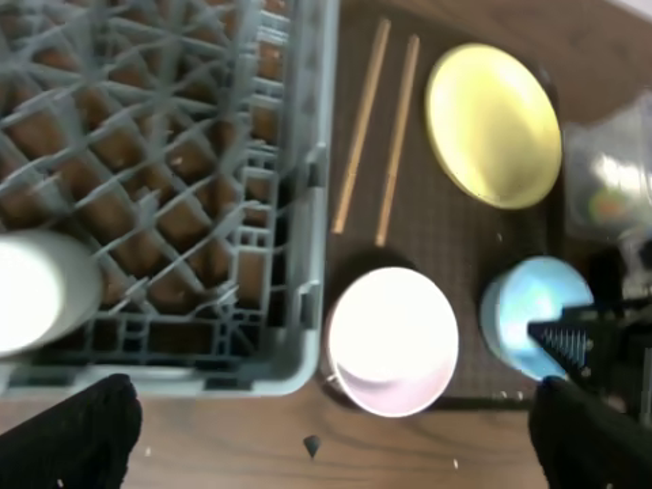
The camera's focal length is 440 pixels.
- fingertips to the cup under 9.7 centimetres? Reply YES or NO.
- NO
